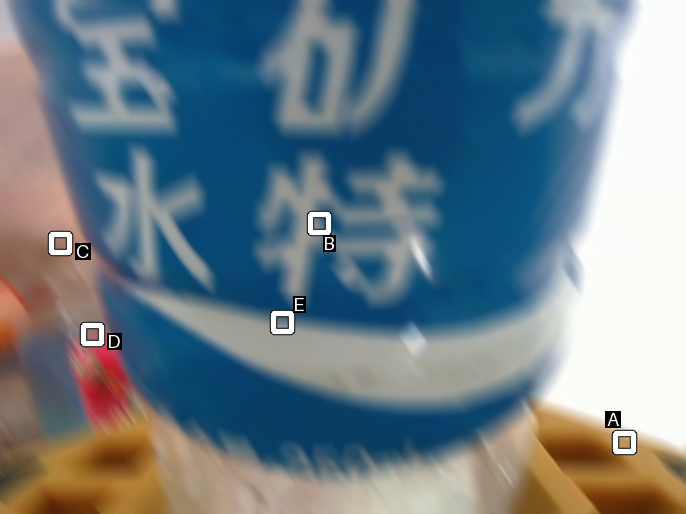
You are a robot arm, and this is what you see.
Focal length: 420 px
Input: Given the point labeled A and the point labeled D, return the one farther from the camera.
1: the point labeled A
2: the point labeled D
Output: 2
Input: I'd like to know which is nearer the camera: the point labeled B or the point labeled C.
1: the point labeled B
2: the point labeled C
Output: 1
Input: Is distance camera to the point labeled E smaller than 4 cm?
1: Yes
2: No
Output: 2
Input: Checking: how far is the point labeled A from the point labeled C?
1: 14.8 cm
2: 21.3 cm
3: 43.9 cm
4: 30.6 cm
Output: 4
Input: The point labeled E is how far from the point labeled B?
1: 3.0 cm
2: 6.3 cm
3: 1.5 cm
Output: 3
